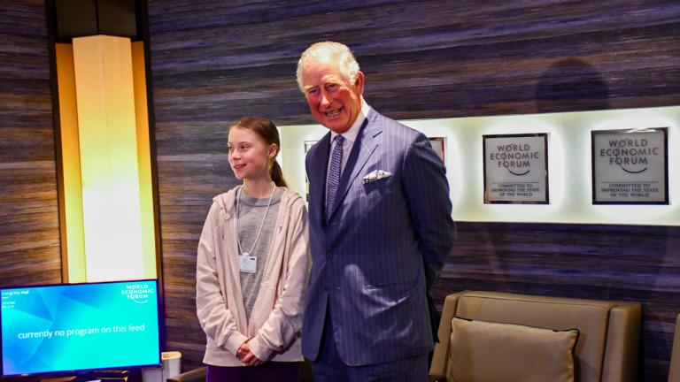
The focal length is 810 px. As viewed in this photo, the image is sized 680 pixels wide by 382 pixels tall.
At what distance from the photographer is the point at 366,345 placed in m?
2.45

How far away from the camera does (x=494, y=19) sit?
146 inches

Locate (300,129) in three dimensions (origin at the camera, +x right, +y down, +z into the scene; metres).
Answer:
(-0.21, -0.33, 4.32)

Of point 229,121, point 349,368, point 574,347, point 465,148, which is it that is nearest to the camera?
point 349,368

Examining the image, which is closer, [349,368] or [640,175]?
[349,368]

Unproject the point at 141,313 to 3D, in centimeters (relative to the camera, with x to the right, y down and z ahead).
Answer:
(-102, 63, 415)

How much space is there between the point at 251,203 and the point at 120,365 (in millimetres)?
1382

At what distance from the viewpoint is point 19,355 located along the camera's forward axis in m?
4.04

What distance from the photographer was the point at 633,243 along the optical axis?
347cm

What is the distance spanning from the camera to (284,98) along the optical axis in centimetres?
438

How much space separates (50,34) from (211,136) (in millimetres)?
1087

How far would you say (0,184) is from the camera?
14.6 ft

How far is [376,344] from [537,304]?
1244mm

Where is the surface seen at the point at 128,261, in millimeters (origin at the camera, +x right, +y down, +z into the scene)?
(-1246, 415, 4777)

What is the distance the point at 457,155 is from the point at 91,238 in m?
2.22

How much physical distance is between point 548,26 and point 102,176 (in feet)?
8.66

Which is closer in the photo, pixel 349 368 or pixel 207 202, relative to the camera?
pixel 349 368

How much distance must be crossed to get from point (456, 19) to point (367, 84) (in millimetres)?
559

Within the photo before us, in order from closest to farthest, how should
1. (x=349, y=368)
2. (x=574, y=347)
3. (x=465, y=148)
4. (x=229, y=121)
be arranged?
(x=349, y=368), (x=574, y=347), (x=465, y=148), (x=229, y=121)

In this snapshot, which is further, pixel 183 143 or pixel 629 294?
pixel 183 143

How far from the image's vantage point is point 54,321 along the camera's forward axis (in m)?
4.07

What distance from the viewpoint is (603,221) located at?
139 inches

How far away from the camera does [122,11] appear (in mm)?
4703
